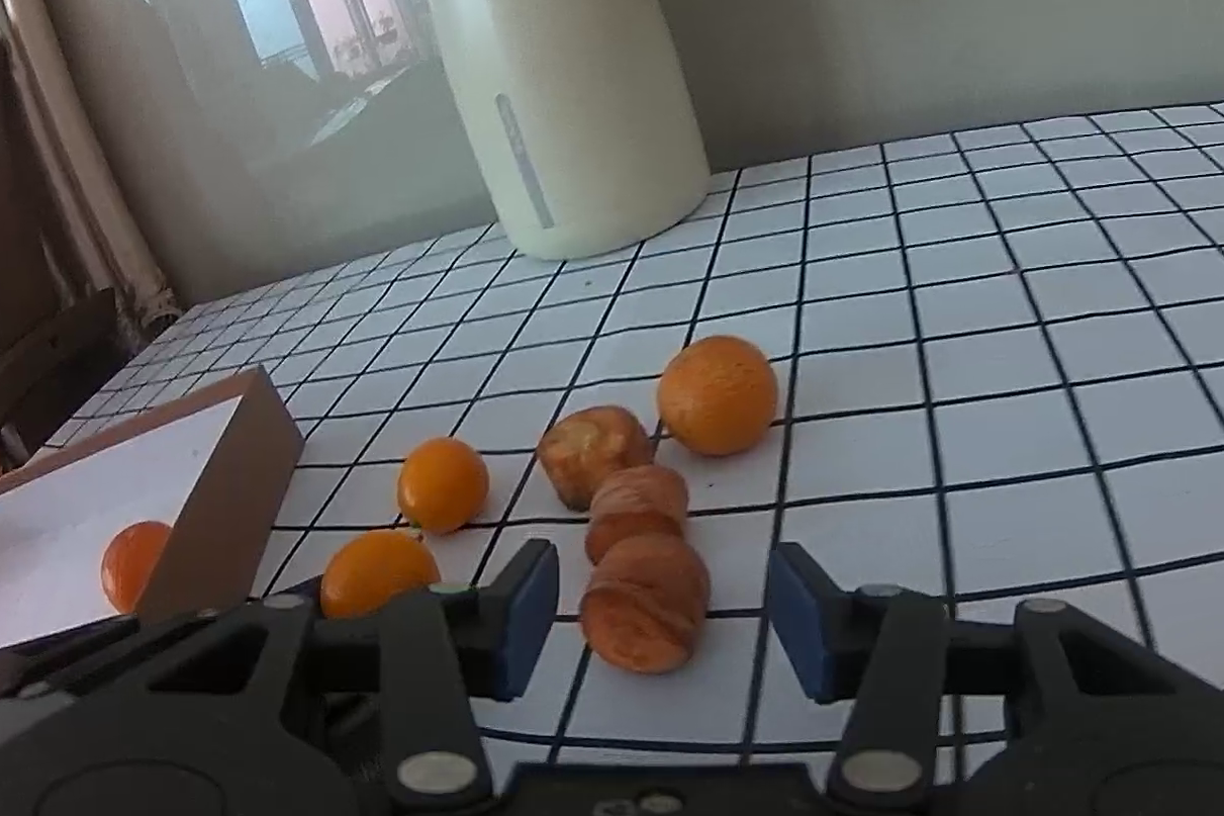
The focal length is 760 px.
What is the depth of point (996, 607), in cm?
16.2
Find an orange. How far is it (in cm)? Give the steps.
Position in the image: (717, 388)
Edge pixels: (664, 424), (772, 370)
Size in pixels = sqrt((772 - 664)**2 + (424 - 370)**2) = 121 px
True size ~ 3.8 cm
Distance = focal length * true size / size in pixels = 760 * 3.8 / 121 = 23.9 cm
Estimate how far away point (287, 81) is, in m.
0.543
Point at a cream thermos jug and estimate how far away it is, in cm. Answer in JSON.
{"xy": [548, 23], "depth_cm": 35.5}
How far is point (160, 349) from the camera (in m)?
0.577
